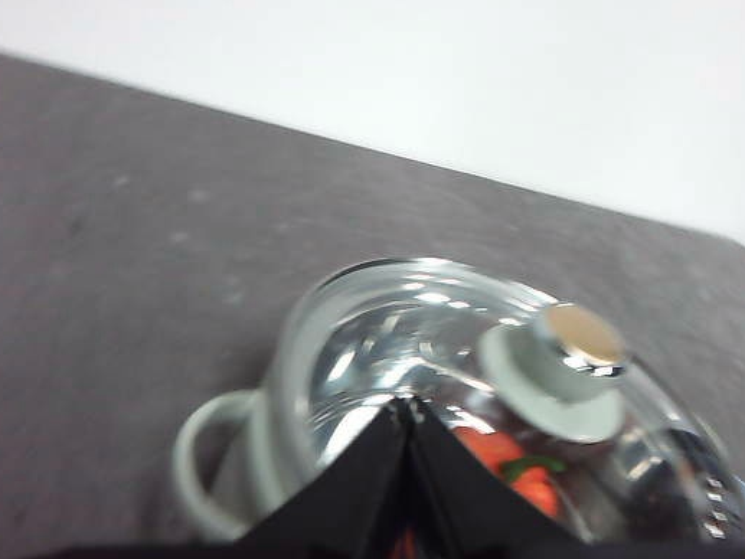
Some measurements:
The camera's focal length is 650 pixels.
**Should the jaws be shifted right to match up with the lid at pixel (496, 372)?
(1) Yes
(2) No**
1

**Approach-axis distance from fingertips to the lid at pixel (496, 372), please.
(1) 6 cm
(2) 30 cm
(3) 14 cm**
3

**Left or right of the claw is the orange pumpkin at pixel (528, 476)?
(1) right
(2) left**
1

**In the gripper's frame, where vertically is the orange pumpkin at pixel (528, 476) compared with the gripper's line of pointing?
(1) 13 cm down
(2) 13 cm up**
1

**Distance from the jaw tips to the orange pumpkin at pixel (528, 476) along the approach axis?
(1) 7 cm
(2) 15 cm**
2

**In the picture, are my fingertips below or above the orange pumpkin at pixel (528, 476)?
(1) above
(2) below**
1

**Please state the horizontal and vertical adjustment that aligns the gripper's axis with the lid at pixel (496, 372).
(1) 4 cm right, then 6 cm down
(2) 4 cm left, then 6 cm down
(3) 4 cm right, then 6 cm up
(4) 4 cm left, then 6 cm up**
1

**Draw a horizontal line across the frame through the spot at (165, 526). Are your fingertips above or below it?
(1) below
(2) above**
2

